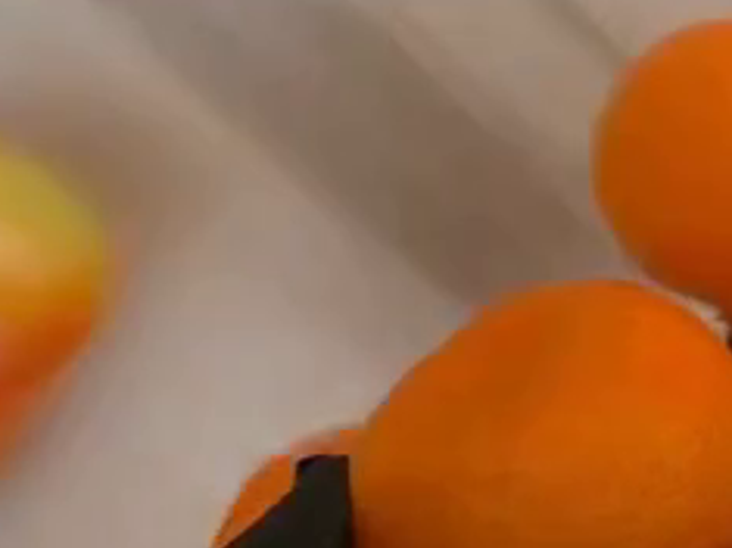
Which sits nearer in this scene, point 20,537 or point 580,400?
point 580,400

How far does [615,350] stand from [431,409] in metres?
0.017

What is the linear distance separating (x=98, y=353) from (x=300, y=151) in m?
0.058

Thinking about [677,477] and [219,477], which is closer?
[677,477]

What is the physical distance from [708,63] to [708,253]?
0.072ft

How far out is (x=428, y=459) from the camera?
85 mm

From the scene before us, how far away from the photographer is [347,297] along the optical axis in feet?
0.606

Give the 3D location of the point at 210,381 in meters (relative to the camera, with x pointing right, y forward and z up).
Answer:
(-0.029, 0.195, -0.021)

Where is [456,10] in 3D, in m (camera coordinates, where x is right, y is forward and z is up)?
(0.015, 0.164, 0.042)

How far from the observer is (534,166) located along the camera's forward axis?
171mm

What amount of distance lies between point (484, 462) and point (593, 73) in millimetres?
99

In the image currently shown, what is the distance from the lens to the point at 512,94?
16.7cm

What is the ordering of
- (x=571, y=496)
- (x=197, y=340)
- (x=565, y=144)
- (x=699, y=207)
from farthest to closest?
(x=197, y=340)
(x=565, y=144)
(x=699, y=207)
(x=571, y=496)

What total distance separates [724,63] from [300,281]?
0.301 ft

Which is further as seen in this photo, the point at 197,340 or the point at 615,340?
the point at 197,340

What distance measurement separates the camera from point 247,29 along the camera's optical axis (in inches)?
6.71

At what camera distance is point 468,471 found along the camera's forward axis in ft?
0.269

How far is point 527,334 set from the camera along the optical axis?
0.291 feet

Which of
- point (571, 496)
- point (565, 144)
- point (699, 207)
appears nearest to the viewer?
point (571, 496)

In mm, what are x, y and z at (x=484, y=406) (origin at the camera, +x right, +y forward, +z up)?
(10, 85, -11)

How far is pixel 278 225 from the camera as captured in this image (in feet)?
0.597

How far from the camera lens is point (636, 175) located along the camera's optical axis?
0.121 metres
